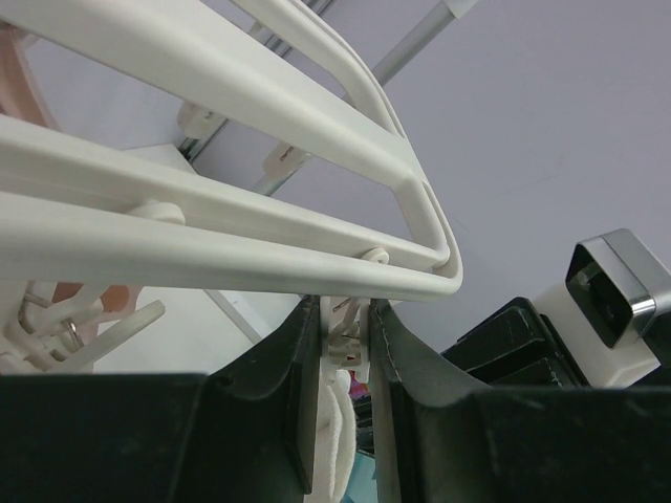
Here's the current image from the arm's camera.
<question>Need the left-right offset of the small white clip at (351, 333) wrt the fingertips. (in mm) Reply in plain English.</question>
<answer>3 mm to the right to line up with the small white clip at (351, 333).</answer>
